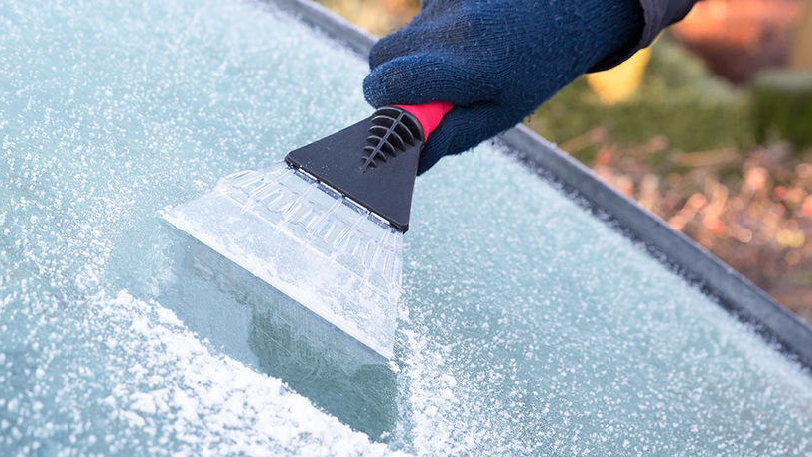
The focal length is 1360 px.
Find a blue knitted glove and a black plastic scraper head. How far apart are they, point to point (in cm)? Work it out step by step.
Blue knitted glove: at (503, 40), depth ~ 54.7 cm
Black plastic scraper head: at (369, 162), depth ~ 51.0 cm
Offset in the image plane ~ 7.5 cm
Depth offset = 54.7 - 51.0 = 3.7 cm
Distance = sqrt(offset in the image plane**2 + depth offset**2) = sqrt(7.5**2 + 3.7**2) = 8.4 cm
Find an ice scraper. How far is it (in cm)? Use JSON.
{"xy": [326, 220], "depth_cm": 50.3}
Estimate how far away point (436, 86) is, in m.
0.531
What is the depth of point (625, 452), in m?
0.499
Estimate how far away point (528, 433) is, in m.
0.478
